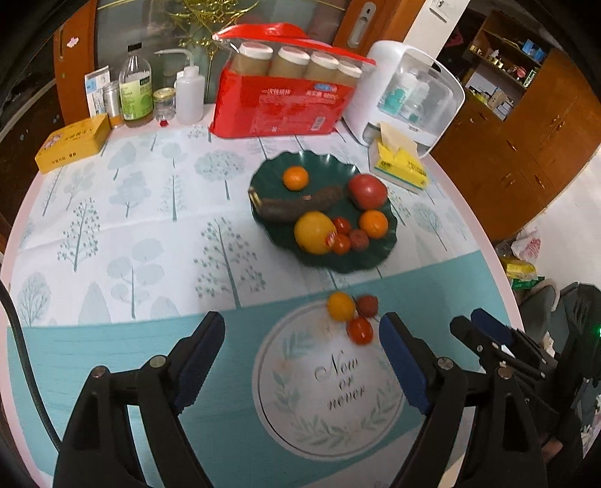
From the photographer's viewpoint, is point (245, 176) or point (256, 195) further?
point (245, 176)

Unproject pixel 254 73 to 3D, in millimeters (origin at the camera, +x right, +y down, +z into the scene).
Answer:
(-70, -286, 278)

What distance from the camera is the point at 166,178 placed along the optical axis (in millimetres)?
314

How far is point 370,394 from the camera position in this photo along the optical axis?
9.43 inches

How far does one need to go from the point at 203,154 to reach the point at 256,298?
0.909 feet

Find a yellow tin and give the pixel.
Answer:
(73,142)

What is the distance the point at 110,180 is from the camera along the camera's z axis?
0.280 m

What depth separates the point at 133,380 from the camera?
61 mm

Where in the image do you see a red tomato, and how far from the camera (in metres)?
(360, 330), 0.253 metres

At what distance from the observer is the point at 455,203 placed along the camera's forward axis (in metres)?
0.542

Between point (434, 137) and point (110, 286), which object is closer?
point (110, 286)

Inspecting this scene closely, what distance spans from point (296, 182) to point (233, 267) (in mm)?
161

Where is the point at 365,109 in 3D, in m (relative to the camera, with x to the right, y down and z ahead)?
(0.153, -0.335, 0.442)

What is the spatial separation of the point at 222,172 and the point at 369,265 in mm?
274

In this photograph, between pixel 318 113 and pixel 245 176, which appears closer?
pixel 245 176

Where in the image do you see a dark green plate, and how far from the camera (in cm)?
[271, 176], 34.9 cm

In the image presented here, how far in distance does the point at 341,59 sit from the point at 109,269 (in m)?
0.527

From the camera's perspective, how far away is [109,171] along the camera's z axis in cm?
28.7

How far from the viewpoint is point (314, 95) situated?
0.362 m

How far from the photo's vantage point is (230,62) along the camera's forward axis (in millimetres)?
258
